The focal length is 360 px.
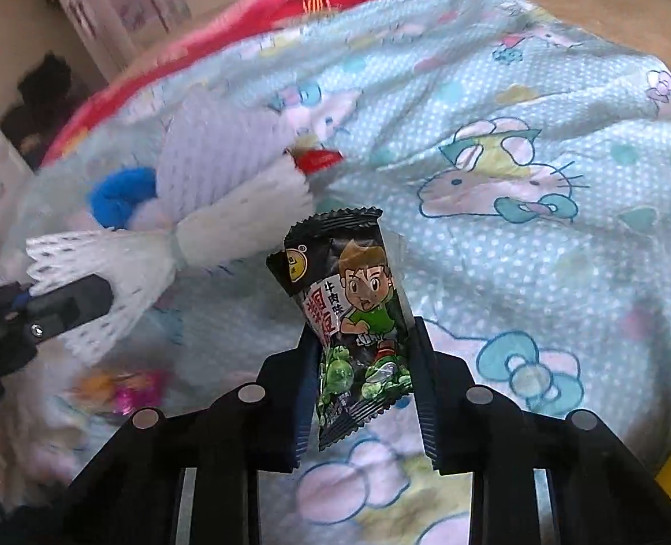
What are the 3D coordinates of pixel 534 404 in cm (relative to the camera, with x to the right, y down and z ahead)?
(7.9, 5.6, 12.1)

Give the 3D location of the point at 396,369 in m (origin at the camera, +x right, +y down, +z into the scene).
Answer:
(0.019, 0.032, 0.112)

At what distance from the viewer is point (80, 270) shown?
0.412ft

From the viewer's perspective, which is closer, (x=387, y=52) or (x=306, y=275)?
(x=306, y=275)

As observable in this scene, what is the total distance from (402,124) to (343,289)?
0.190 meters

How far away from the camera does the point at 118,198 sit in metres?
0.215

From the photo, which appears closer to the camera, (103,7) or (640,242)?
(640,242)

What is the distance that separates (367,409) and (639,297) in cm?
13.4

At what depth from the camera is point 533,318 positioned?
139 mm

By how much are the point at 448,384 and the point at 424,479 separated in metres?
0.071

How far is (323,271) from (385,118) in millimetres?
201

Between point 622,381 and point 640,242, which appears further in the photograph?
point 640,242

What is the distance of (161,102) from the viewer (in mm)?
446

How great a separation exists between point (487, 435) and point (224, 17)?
3.123 ft

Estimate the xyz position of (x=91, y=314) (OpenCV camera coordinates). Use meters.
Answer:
(-0.107, 0.021, 0.128)

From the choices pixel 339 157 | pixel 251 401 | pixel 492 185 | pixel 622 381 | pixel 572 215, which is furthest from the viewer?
pixel 339 157

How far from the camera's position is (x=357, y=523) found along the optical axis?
125mm

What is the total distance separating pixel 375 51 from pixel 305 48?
13.1 cm

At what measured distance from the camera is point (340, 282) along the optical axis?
0.114 metres

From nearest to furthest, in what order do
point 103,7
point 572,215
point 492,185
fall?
point 572,215, point 492,185, point 103,7

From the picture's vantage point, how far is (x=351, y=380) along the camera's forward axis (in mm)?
111

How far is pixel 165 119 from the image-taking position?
14.90 inches

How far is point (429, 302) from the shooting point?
0.509 ft
